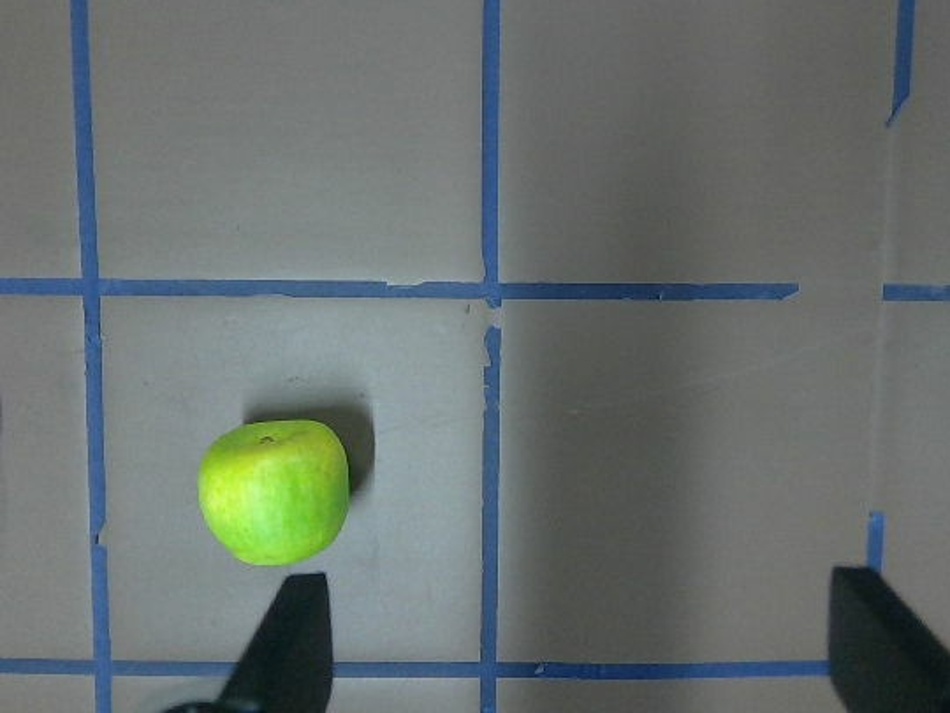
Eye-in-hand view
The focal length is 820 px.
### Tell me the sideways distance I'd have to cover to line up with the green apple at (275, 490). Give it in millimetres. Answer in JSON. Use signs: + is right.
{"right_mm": -140}

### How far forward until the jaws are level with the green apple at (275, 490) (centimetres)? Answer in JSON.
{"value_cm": 26.4}

